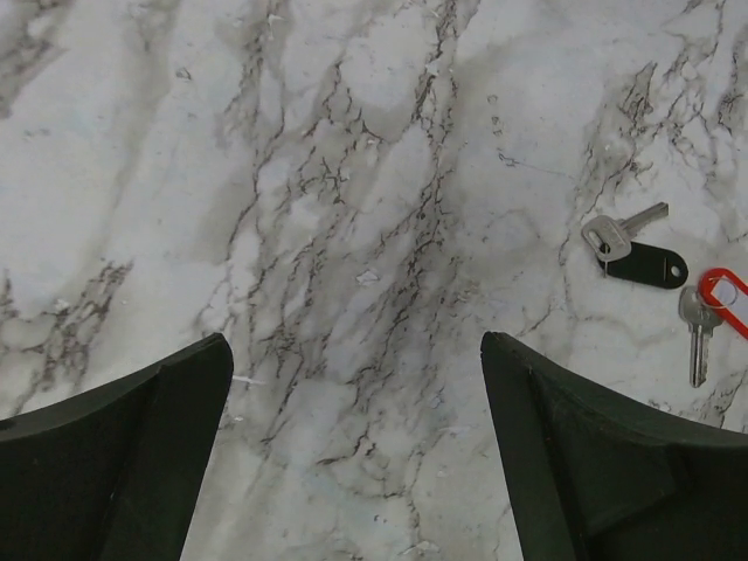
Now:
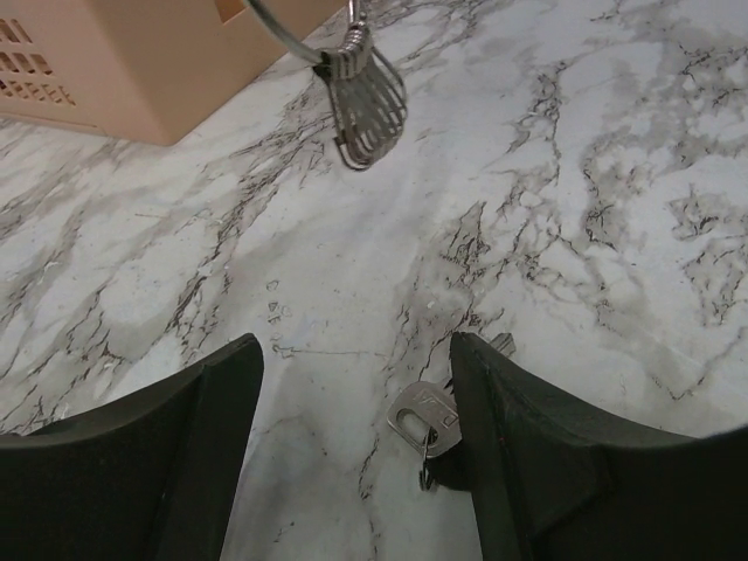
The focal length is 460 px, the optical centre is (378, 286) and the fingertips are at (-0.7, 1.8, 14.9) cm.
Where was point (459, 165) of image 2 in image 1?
[644, 14]
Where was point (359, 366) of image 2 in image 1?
[558, 183]
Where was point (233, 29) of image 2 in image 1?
out of view
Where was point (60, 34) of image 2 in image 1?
out of view
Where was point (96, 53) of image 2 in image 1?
out of view
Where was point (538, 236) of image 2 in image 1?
[686, 109]
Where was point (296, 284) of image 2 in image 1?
[511, 102]
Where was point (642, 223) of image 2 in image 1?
out of view
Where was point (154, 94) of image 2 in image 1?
out of view
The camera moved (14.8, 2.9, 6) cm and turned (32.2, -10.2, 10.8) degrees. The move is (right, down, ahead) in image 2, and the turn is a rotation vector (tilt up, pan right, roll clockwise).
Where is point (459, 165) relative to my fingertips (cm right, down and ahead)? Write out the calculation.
Match in image 1: (644, 14)
Lens distortion: small
Without the rotation = (644, 14) rotated by (-32.2, 10.2, -10.8) degrees = (675, 239)
Disparity in x = 675 - 459 = 216 px
Pixels from centre = 675 - 378 = 297 px
Depth = (focal length * move right - pixels from centre * move ahead) / disparity = (460 * 14.8 - 297 * 6) / 216 = (6808 - 1782) / 216 = 5026 / 216 = 23.3 cm
Right of the camera = (x - centre x) * depth / focal length = (459 - 378) * 23.3 / 460 = 4.1 cm
Down from the camera = (y - centre y) * depth / focal length = (165 - 286) * 23.3 / 460 = -6.1 cm
Offset = (right, down, depth) - fingertips = (4.1, -6.1, 23.3) - (-0.7, 1.8, 14.9) = (4.8, -7.9, 8.4) cm
Between the fingers? no
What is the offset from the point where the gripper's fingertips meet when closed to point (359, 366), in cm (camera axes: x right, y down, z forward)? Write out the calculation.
Match in image 1: (558, 183)
Lens distortion: small
Without the rotation = (558, 183) rotated by (-32.2, 10.2, -10.8) degrees = (666, 406)
Disparity in x = 666 - 359 = 307 px
Pixels from centre = 666 - 378 = 288 px
Depth = (focal length * move right - pixels from centre * move ahead) / disparity = (460 * 14.8 - 288 * 6) / 307 = (6808 - 1728) / 307 = 5080 / 307 = 16.5 cm
Right of the camera = (x - centre x) * depth / focal length = (359 - 378) * 16.5 / 460 = -0.7 cm
Down from the camera = (y - centre y) * depth / focal length = (366 - 286) * 16.5 / 460 = 2.9 cm
Offset = (right, down, depth) - fingertips = (-0.7, 2.9, 16.5) - (-0.7, 1.8, 14.9) = (0.0, 1.1, 1.6) cm
Between the fingers? no
